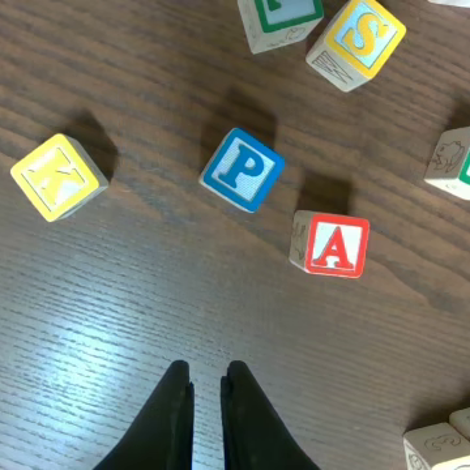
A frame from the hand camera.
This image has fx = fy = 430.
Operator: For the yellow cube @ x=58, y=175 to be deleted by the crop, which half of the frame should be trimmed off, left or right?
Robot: left
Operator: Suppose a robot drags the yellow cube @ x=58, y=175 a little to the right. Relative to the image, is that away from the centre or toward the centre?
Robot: toward the centre
